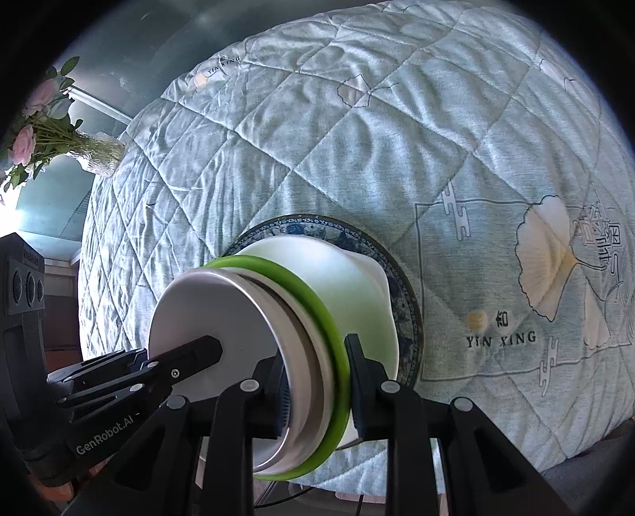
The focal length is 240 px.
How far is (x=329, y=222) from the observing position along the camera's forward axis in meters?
0.15

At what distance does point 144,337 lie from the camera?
0.22 metres

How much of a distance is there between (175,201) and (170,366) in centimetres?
18.9

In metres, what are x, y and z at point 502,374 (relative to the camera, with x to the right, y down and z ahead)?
(0.112, 0.062, 0.110)

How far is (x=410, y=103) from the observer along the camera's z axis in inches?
5.59

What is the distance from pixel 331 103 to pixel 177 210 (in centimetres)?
18.3

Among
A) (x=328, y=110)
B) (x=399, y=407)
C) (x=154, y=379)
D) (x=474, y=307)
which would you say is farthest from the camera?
(x=328, y=110)

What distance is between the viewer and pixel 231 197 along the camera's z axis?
18.9 centimetres

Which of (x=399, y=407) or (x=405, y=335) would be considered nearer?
(x=399, y=407)

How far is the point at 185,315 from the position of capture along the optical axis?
0.12 meters

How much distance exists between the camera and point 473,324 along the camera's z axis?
0.12 m

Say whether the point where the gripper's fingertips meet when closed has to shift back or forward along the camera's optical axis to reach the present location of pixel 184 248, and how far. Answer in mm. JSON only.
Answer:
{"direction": "forward", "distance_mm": 77}

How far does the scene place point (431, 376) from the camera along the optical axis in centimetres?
12.6

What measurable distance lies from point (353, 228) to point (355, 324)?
0.183 ft

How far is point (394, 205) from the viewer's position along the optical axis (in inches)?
5.64

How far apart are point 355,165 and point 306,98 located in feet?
0.29

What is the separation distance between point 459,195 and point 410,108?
79 mm

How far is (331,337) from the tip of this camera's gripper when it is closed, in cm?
3.7

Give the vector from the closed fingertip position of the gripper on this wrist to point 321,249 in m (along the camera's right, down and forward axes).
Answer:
(-0.001, -0.050, 0.003)

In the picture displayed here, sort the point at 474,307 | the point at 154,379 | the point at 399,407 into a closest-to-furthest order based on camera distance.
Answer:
the point at 399,407 → the point at 154,379 → the point at 474,307

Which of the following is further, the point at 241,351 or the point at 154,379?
the point at 241,351

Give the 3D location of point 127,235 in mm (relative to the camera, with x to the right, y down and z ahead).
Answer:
(-273, -55, 258)

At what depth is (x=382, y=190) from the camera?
0.480 ft

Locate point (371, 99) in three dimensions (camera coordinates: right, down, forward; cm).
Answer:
(3.9, -13.9, 15.3)

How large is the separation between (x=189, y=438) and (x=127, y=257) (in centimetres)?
30.6

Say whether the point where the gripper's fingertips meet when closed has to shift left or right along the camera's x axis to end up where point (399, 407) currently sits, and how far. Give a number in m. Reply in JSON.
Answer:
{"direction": "right", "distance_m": 0.023}
